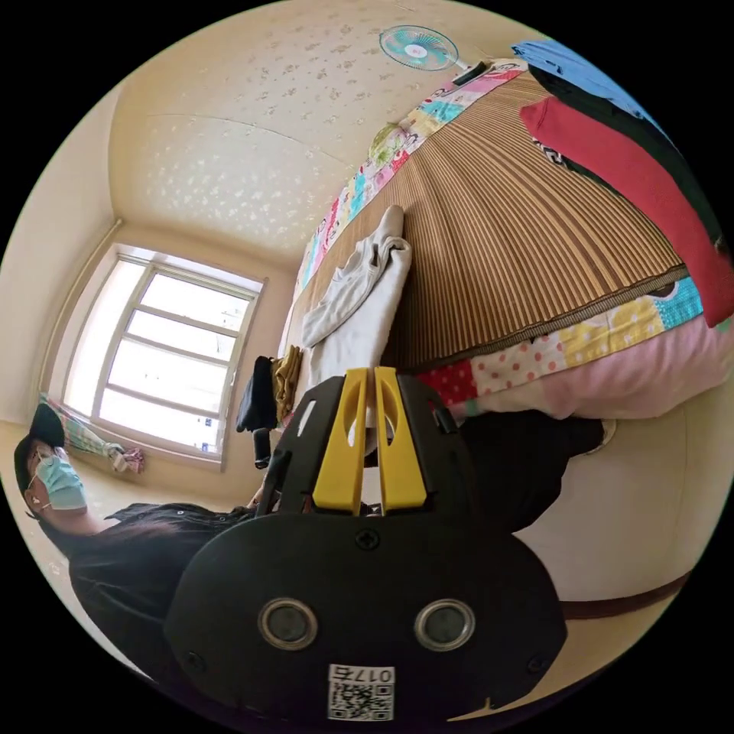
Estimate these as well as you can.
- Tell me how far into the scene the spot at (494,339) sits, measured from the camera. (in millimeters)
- It's about 238 millimeters away.
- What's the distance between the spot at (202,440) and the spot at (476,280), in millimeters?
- My estimate is 2218 millimeters.
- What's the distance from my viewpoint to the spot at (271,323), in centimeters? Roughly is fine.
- The spot at (271,323) sits about 192 centimeters away.
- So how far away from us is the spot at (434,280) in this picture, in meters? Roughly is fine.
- Approximately 0.35 meters.
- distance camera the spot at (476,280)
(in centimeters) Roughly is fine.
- Maybe 27 centimeters.
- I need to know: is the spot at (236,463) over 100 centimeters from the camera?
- Yes.
